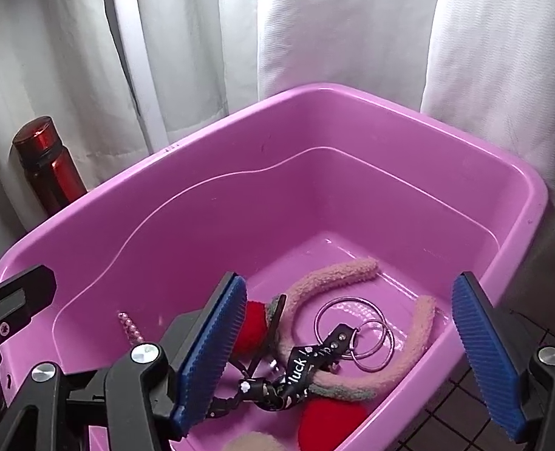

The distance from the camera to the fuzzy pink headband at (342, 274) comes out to 0.387 m.
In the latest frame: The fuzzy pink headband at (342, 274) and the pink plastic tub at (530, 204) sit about 0.220 m from each other.
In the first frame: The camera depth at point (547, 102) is 0.181 m.
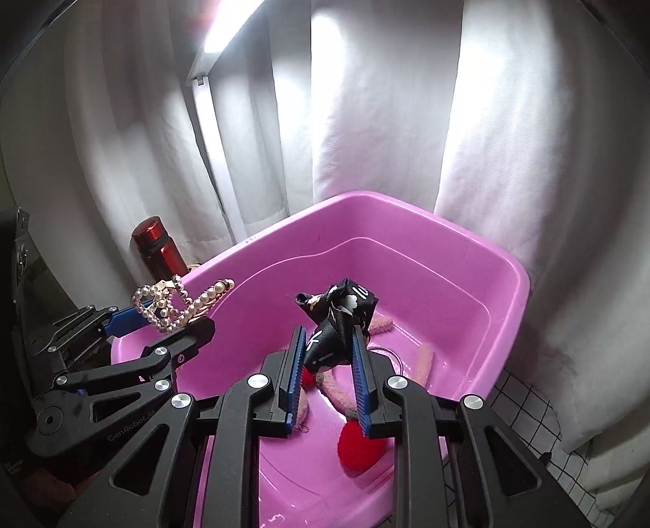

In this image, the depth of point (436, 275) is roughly 0.282 m.
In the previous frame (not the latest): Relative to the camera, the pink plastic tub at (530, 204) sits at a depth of 0.197 m.
